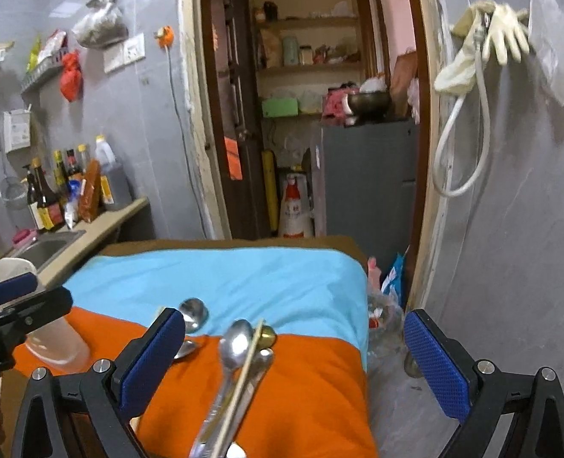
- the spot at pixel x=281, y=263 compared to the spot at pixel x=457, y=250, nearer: The spot at pixel x=281, y=263
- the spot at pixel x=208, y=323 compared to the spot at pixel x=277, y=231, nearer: The spot at pixel x=208, y=323
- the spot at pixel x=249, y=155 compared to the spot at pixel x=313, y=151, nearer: The spot at pixel x=313, y=151
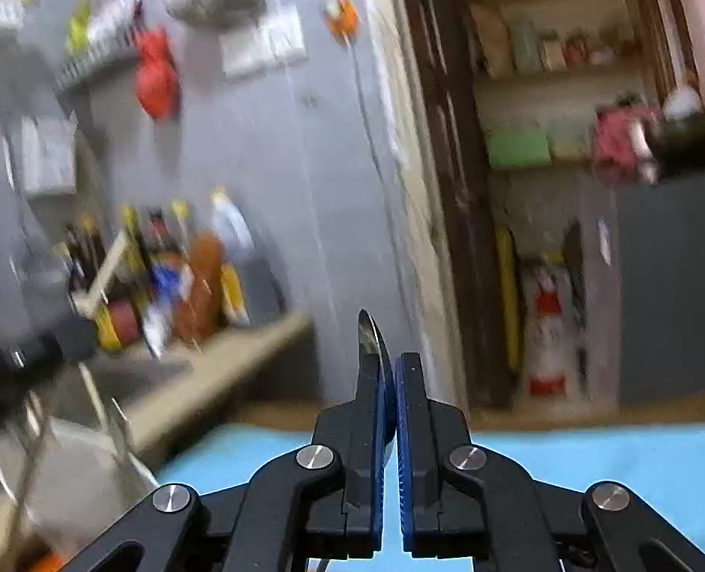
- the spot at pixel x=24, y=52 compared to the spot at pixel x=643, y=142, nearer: The spot at pixel x=24, y=52
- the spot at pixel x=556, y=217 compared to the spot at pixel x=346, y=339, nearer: The spot at pixel x=346, y=339
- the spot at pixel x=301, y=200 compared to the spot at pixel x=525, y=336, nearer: The spot at pixel x=301, y=200
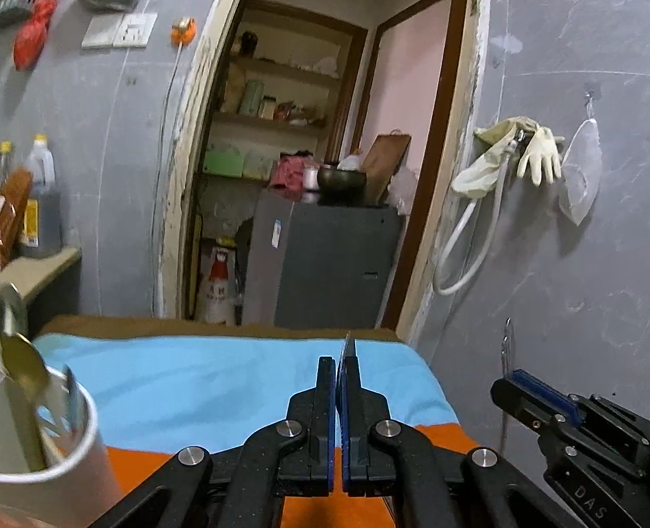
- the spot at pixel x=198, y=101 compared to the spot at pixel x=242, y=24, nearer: The spot at pixel x=198, y=101
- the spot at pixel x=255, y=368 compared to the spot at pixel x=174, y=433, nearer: The spot at pixel x=174, y=433
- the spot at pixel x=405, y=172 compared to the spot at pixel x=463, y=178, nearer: The spot at pixel x=463, y=178
